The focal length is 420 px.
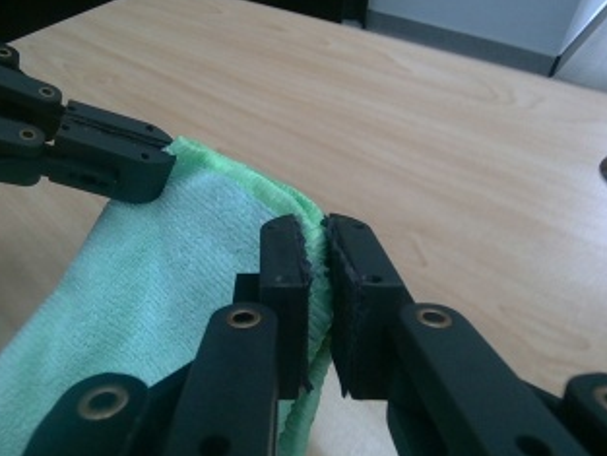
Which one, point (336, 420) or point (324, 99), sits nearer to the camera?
point (336, 420)

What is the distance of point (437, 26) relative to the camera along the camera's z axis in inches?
62.68

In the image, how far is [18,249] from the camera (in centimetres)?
23.0

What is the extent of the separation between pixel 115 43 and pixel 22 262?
280 mm

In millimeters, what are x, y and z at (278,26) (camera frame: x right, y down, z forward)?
(-26, -203, 421)

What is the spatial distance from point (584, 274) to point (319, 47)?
0.282 m

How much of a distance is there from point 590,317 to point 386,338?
6.56 inches

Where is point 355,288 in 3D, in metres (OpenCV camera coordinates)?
(0.009, 0.011, 0.075)

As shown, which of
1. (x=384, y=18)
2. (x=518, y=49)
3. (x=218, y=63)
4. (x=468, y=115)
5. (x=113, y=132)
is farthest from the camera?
(x=384, y=18)

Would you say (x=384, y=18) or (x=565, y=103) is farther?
(x=384, y=18)

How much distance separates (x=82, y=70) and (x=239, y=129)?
189 mm

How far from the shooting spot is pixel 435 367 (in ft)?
0.193

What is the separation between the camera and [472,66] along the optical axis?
35.0 centimetres

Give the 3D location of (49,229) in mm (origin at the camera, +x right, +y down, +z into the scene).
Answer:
(-151, 1, 240)

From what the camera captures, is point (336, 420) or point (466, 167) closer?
point (336, 420)

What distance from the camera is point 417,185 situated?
0.257 m

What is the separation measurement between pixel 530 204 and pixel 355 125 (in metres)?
0.122

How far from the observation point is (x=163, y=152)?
0.485 ft

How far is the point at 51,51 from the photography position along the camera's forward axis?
406 millimetres

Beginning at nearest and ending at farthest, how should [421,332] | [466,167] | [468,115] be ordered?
[421,332] < [466,167] < [468,115]

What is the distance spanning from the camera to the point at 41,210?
9.86 inches

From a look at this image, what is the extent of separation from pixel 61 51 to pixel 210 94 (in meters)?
0.194

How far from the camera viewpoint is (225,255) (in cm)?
10.3
